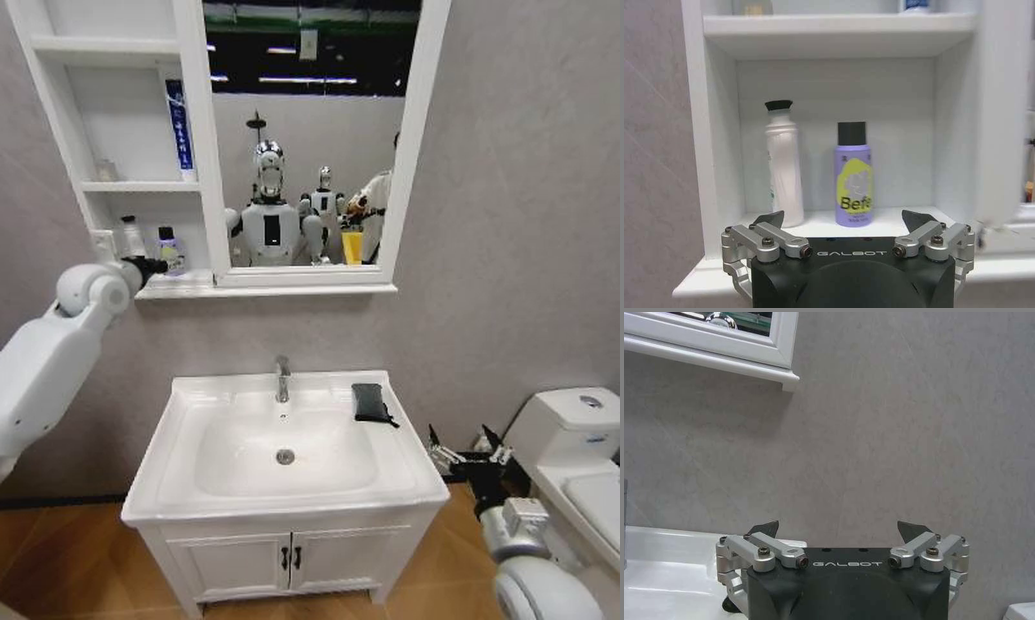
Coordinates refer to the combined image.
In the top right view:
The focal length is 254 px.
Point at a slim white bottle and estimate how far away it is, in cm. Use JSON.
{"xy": [784, 172], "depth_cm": 28.9}
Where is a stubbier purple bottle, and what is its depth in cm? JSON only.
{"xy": [853, 174], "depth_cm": 28.6}
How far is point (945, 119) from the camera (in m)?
0.32
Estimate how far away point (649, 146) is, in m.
0.35
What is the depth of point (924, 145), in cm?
35.5
